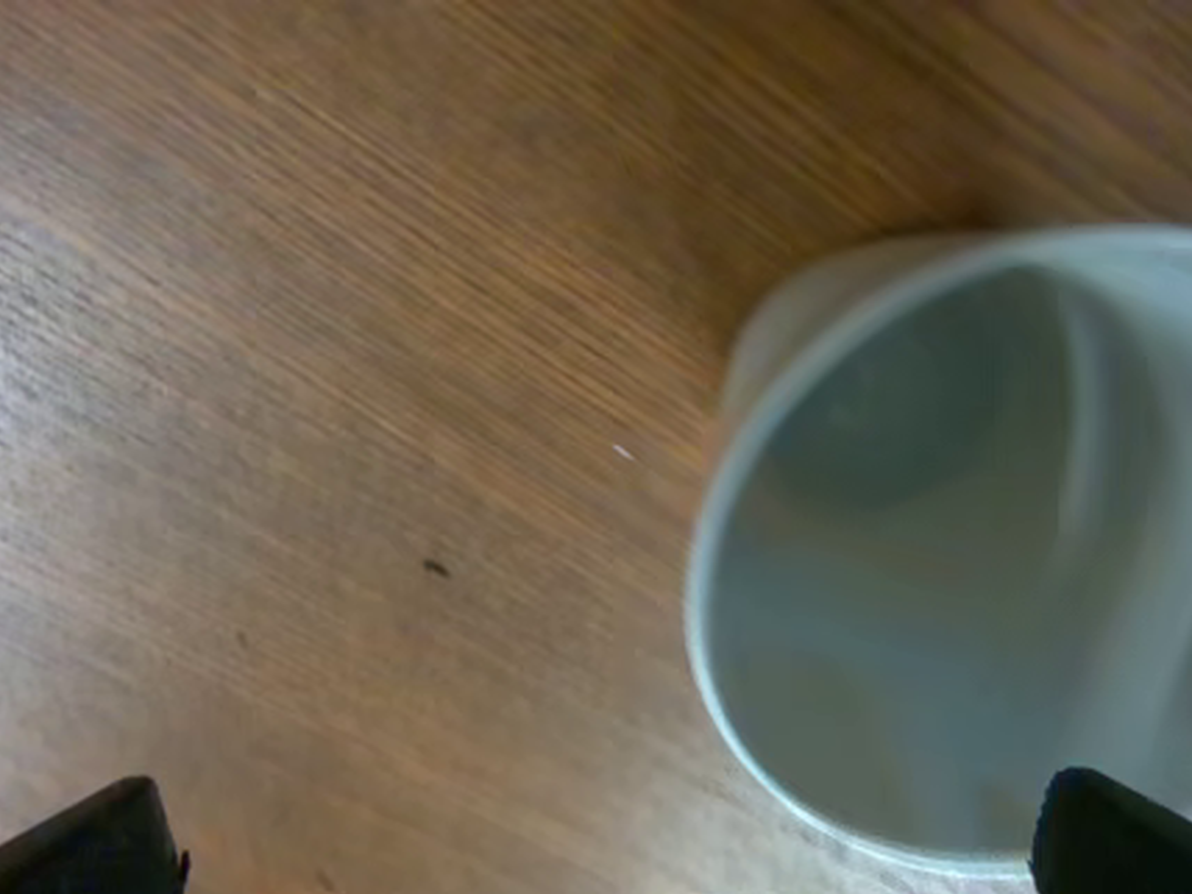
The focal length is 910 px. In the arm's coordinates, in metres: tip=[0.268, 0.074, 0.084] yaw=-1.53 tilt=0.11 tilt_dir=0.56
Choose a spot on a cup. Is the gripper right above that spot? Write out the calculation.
Cup: pixel (1073, 516)
Where the gripper would land: (638, 505)
Error right in the image ~ 0.080 m
Error up in the image ~ 0.006 m
Image right, in the arm's axes = (cos(yaw), sin(yaw)) = (cos(-1.53), sin(-1.53)) = (0.041, -0.999)
Image up, in the arm's axes = (-sin(yaw), cos(yaw)) = (0.999, 0.041)
Move = error right * image right + error up * image up = 0.080 * (0.041, -0.999) + 0.006 * (0.999, 0.041) = (0.009, -0.080) m
Goal = tip + move = (0.268, 0.074) + (0.009, -0.080) = (0.277, -0.006) m
Distance to move = sqrt(0.009**2 + (-0.080)**2) = 0.081 m
Lined up (within 0.02 m)? 0.081 >= 0.02, so no
